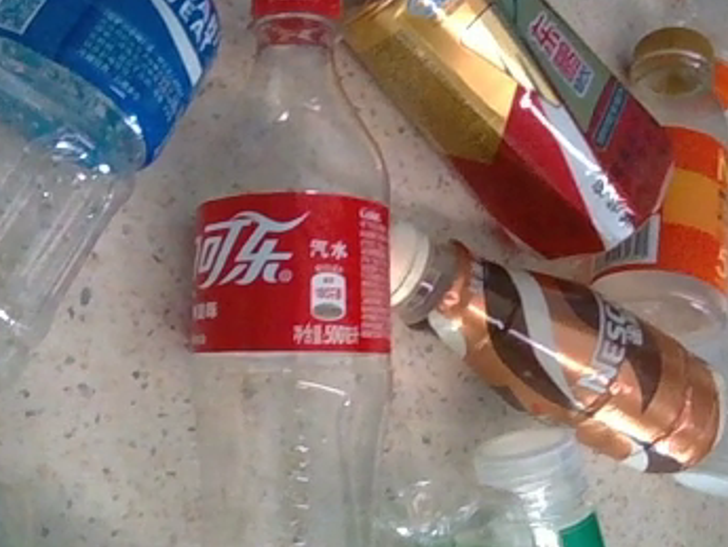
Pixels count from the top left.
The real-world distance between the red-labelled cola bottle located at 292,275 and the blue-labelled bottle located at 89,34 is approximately 8 centimeters.
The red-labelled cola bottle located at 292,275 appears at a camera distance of 23 centimeters.
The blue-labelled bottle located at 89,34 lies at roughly 20 centimeters from the camera.
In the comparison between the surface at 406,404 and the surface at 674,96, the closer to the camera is the surface at 406,404.
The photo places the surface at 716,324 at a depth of 35 centimeters.
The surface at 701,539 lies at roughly 42 centimeters from the camera.
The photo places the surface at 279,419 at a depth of 24 centimeters.
